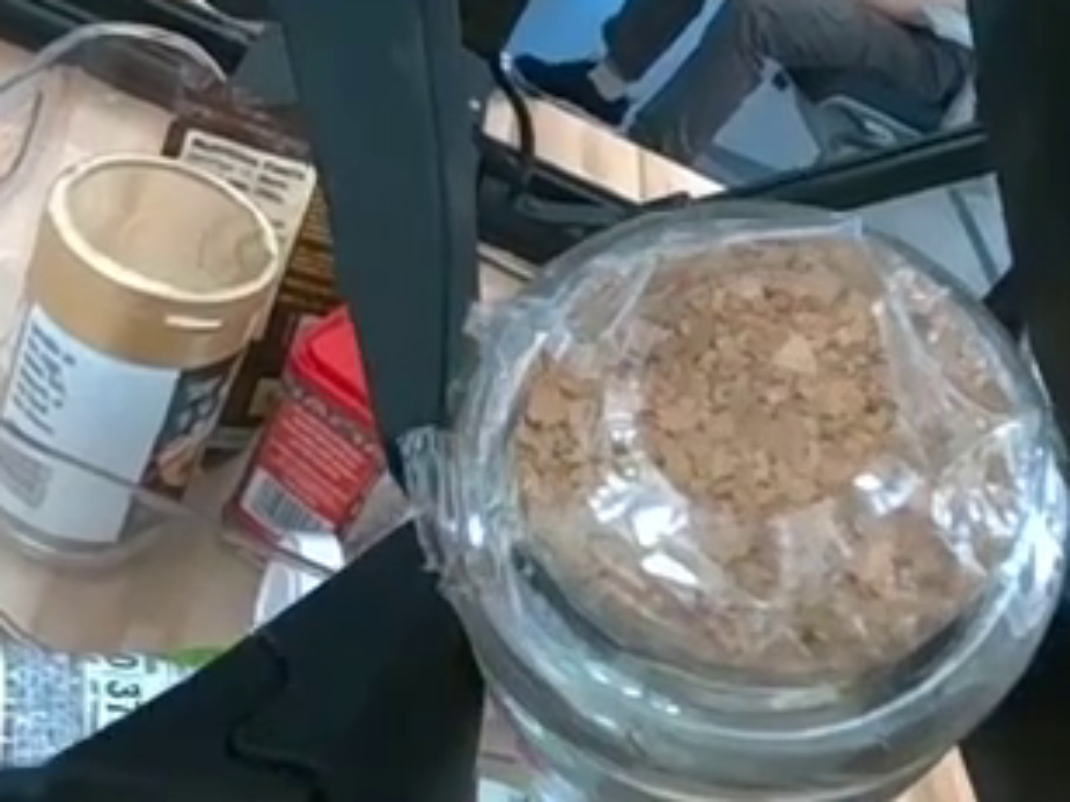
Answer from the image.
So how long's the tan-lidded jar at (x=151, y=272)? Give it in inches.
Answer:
4.6 in
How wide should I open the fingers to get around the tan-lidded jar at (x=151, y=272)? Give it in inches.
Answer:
2.1 in
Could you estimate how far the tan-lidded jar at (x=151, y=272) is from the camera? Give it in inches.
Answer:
11.4 in
